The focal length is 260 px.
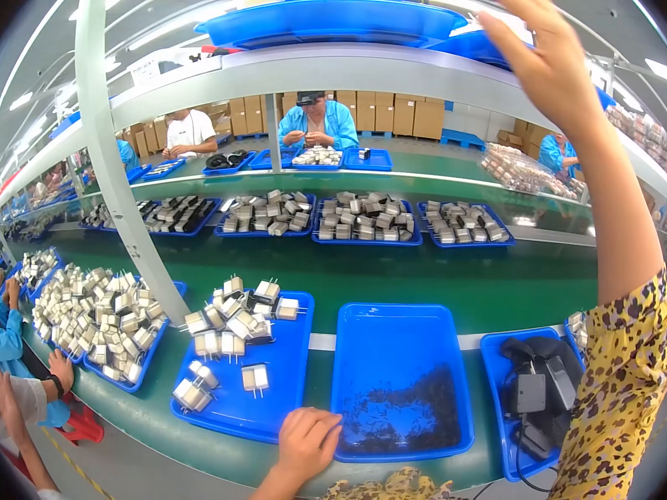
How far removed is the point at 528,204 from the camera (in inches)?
49.12

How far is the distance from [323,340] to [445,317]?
0.274 m

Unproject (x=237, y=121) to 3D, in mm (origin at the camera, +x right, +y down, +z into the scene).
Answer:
(-2293, -3059, 5234)

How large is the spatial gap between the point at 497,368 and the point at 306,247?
615 mm

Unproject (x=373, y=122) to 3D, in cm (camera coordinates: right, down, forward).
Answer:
(88.7, -288.4, 523.9)

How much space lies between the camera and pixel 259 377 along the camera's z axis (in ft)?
1.346

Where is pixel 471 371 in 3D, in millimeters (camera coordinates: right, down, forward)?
(291, 257, 443)

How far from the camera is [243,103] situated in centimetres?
499.2

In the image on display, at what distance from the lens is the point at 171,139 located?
1879mm

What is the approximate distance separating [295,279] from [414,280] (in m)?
0.381

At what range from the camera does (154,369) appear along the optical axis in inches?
16.51

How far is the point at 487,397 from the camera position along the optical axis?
14.41 inches

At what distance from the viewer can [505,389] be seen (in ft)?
1.179

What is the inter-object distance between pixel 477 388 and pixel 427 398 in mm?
125

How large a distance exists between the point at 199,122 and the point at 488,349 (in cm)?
239.3

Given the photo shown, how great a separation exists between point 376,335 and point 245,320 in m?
0.264

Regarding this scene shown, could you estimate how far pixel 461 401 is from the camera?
360mm

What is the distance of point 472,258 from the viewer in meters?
0.745
